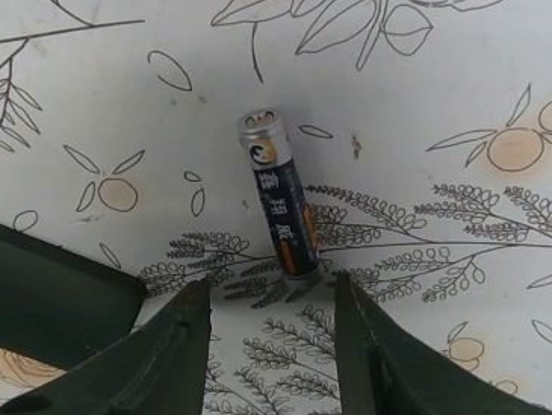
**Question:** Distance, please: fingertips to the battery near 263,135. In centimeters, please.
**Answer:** Around 4.6 cm

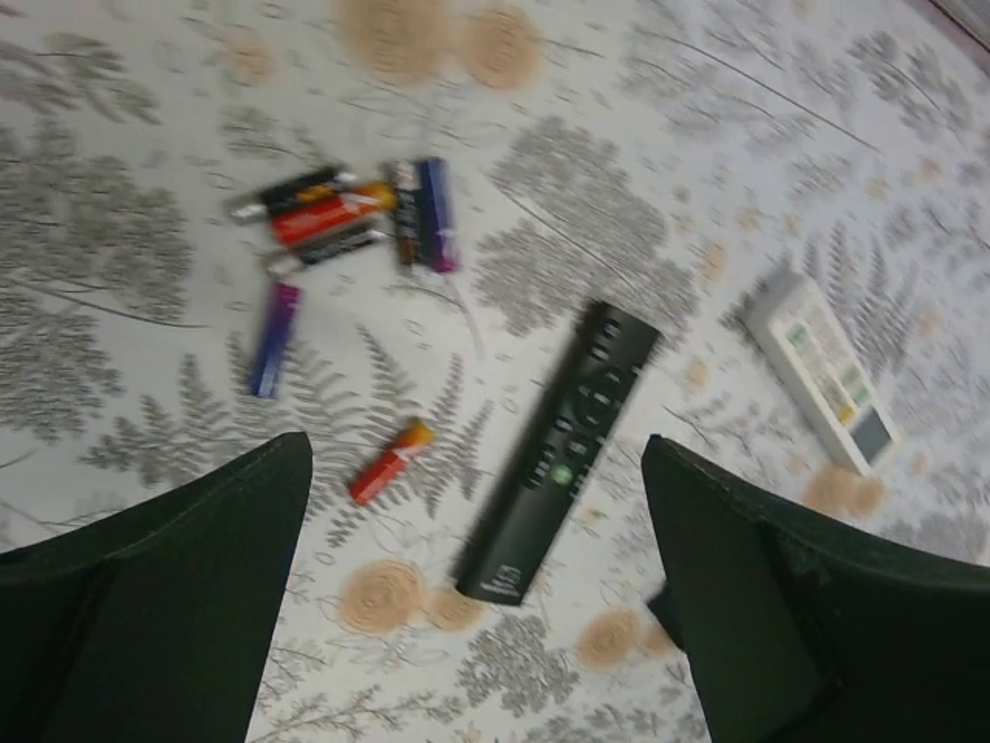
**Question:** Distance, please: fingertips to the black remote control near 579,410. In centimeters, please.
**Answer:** Around 13.2 cm

